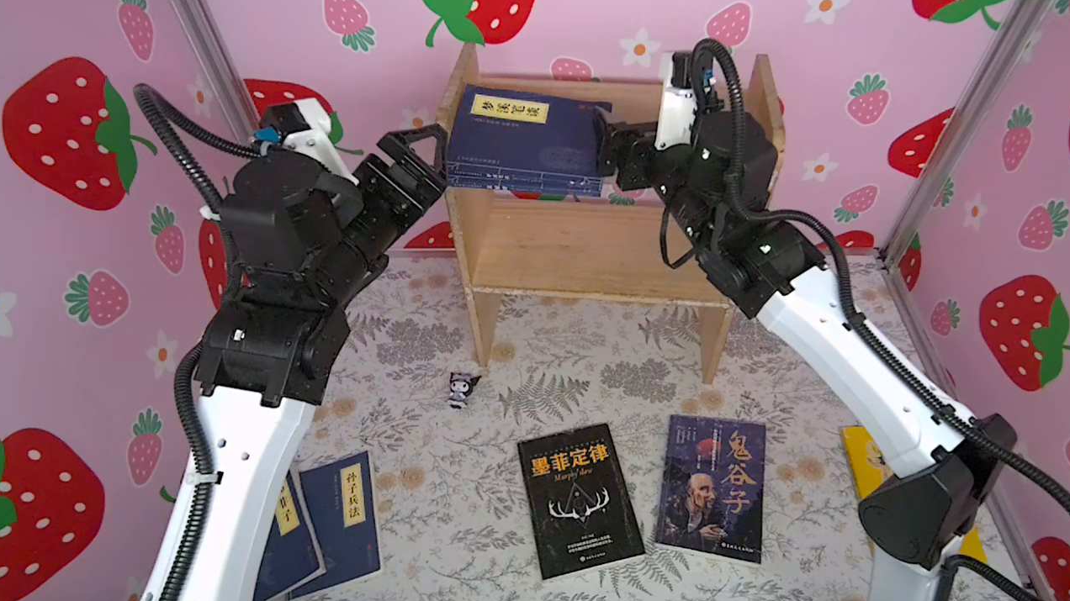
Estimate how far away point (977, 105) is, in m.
1.00
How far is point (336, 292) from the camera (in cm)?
47.7
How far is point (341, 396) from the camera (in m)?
1.04
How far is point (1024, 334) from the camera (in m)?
0.90
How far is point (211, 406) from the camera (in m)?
0.41
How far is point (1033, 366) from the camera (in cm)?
89.7
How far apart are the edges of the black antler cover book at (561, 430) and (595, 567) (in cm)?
20.6
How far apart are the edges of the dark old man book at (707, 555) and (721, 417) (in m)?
0.21
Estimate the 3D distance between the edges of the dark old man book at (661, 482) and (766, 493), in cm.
15.2
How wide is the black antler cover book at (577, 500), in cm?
15.2
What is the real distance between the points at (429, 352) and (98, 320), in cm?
48.1
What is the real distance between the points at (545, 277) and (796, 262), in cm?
44.3
